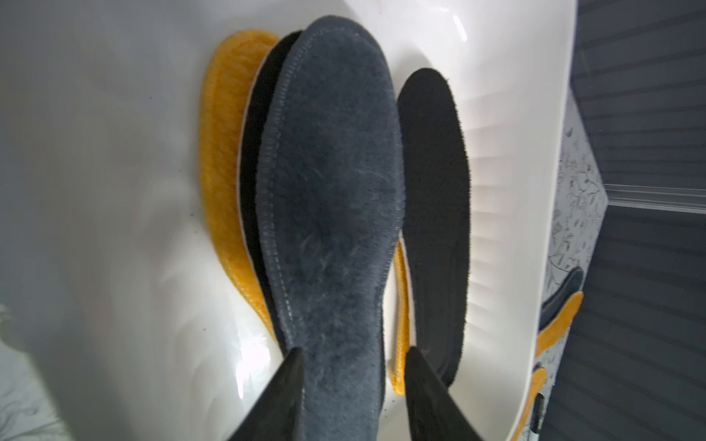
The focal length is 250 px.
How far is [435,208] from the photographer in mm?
180

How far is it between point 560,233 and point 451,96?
41.8cm

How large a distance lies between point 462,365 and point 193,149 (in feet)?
0.966

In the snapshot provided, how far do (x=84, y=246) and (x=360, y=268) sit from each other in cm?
11.5

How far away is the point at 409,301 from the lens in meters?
0.175

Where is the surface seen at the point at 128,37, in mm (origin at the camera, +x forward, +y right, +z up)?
(92, -84, 64)

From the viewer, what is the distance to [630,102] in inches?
15.57

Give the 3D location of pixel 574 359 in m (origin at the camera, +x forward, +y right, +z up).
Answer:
(0.602, 0.542, -0.318)

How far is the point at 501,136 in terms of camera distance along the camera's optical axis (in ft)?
0.632

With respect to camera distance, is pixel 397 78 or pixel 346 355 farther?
pixel 397 78

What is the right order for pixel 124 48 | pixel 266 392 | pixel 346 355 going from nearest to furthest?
pixel 266 392 → pixel 124 48 → pixel 346 355

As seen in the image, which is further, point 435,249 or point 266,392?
point 435,249

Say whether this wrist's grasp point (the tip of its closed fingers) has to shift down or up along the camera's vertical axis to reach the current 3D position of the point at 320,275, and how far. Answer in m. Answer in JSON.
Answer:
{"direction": "up", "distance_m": 0.025}

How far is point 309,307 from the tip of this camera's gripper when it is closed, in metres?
0.034

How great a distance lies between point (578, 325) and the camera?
2.015ft

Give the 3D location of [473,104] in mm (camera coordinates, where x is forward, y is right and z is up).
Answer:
(201, 98, 88)

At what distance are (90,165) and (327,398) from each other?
0.470 feet

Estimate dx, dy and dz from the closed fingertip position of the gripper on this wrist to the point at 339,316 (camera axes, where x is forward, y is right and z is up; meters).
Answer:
(0.034, -0.007, 0.003)

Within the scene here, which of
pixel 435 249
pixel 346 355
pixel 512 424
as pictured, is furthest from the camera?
pixel 512 424

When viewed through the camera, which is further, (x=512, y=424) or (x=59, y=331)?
(x=512, y=424)

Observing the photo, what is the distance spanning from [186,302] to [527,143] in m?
0.234

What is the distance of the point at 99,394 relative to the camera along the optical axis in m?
0.105

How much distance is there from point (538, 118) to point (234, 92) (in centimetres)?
19.4

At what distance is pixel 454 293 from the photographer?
8.00 inches

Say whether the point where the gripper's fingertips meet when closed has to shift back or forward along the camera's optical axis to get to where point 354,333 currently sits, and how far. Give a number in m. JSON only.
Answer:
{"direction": "forward", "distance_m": 0.041}

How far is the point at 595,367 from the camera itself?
575 mm

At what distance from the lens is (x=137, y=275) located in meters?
0.105
